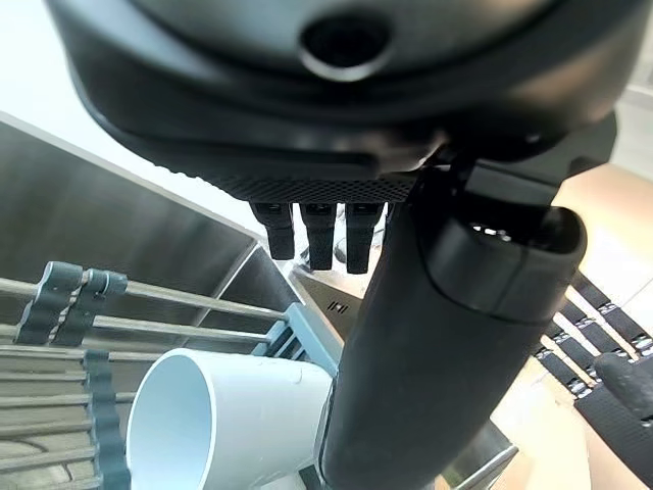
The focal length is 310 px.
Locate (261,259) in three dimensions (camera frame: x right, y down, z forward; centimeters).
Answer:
(-11.3, 0.3, 44.0)

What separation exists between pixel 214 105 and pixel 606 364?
0.287m

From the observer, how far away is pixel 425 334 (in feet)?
0.239

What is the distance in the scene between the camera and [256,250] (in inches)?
17.57

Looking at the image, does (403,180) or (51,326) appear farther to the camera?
(51,326)

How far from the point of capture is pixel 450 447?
0.302 ft

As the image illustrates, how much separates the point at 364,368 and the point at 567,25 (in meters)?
0.082

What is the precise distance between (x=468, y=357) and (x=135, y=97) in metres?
0.084

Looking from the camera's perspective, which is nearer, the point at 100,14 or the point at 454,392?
the point at 100,14

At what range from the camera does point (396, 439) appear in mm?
93

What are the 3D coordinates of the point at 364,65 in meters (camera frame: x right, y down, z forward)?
(0.004, -0.030, 0.048)

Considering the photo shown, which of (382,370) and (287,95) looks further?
(382,370)

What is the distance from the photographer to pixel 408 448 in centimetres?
9.3

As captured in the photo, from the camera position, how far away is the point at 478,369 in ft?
0.246

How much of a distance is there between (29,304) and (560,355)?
38.0 centimetres

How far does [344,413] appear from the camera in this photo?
3.85 inches

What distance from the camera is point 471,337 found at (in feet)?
0.230

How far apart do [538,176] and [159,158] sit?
7.5cm

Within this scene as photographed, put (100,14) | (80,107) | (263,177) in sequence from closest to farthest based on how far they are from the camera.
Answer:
(100,14) < (263,177) < (80,107)

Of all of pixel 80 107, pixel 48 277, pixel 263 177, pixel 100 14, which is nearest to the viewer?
pixel 100 14

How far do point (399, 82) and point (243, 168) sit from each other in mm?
34

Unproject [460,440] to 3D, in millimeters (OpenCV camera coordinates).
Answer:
(35, 53, 90)

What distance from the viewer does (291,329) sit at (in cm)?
33.2
